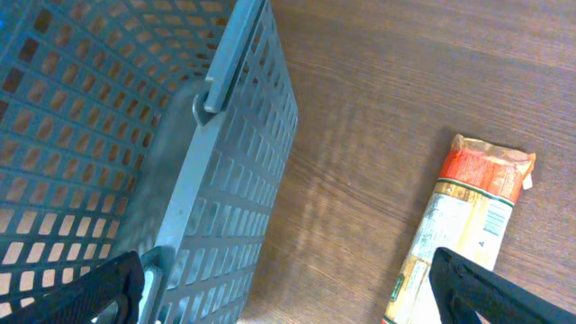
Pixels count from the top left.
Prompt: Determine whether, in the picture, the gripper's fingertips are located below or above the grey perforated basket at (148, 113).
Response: The gripper's fingertips appear below the grey perforated basket at (148, 113) in the picture.

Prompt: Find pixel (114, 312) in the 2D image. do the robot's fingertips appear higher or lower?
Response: In the 2D image, the robot's fingertips appear higher than pixel (114, 312).

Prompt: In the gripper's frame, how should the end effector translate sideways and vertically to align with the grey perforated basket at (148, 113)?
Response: Shift 22.0 centimetres to the left and 6.0 centimetres down.

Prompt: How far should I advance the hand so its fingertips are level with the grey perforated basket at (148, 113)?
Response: Still 37.3 centimetres.

